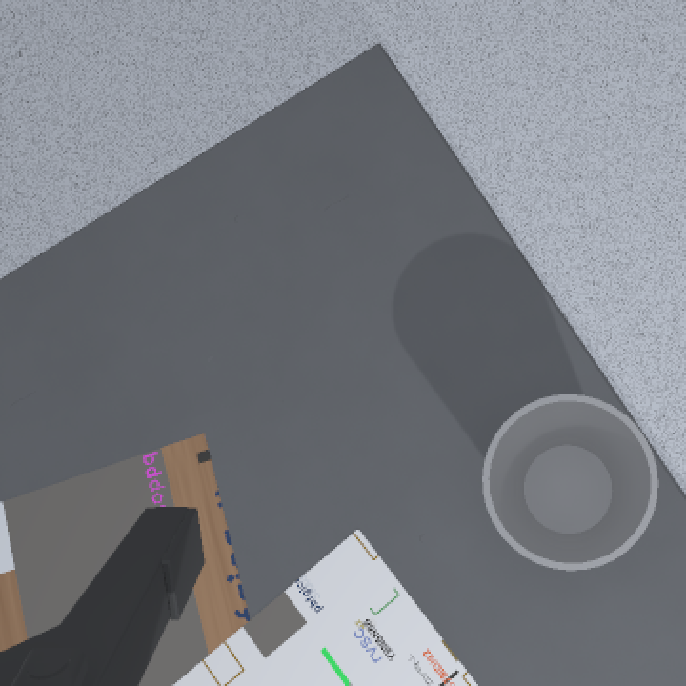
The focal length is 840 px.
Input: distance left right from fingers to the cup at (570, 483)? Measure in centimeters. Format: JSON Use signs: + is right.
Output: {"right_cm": 6.4}
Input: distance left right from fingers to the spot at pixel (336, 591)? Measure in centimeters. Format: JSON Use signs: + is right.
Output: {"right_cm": -6.4}
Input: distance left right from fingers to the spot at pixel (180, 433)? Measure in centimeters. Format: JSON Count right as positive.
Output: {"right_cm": -15.9}
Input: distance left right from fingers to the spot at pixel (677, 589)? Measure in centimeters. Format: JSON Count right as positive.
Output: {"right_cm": 11.8}
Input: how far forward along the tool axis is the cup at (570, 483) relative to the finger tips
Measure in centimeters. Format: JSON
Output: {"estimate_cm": 27.9}
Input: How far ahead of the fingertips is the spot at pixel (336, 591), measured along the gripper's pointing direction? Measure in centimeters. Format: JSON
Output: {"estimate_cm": 26.4}
